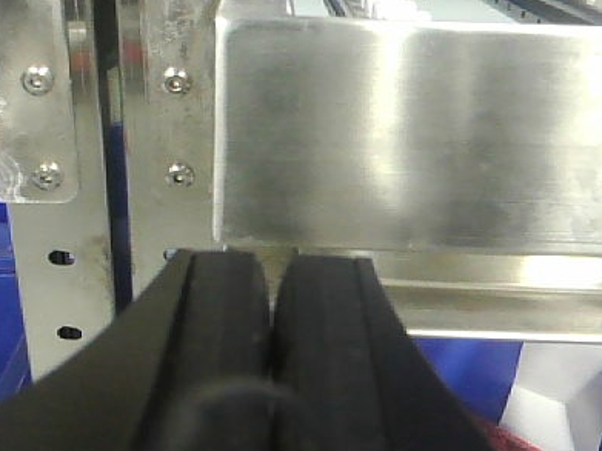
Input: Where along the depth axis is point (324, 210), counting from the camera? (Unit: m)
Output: I'd estimate 0.224 meters.
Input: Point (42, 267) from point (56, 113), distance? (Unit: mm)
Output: That's roughly 82 millimeters.
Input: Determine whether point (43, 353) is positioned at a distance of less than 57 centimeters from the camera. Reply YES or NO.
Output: YES
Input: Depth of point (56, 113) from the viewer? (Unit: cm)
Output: Its depth is about 32.8 centimeters.
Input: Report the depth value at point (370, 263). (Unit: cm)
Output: Maybe 11.0 centimeters.
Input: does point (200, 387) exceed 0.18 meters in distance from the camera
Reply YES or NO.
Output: NO
